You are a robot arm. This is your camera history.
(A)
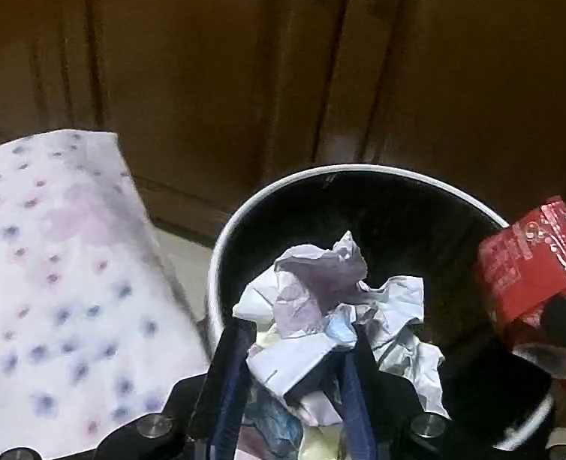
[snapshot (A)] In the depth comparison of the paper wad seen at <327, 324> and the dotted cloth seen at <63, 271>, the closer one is the paper wad.
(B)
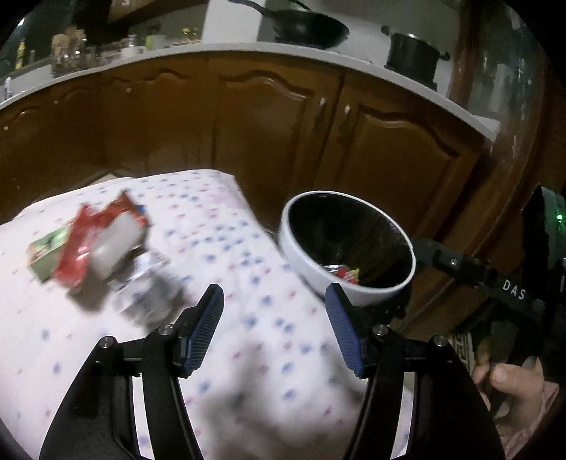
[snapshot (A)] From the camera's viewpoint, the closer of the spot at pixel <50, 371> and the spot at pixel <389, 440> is the spot at pixel <389, 440>.
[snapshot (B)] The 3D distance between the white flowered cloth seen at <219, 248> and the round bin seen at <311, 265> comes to 4.4 inches.
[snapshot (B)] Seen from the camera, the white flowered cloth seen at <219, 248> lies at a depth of 10.1 inches.
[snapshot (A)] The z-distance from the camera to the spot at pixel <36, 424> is 7.3 inches.
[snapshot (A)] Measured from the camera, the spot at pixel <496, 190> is 23.8 inches away.
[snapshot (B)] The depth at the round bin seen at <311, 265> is 9.1 inches.
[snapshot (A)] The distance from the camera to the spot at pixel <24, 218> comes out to 10.8 inches.
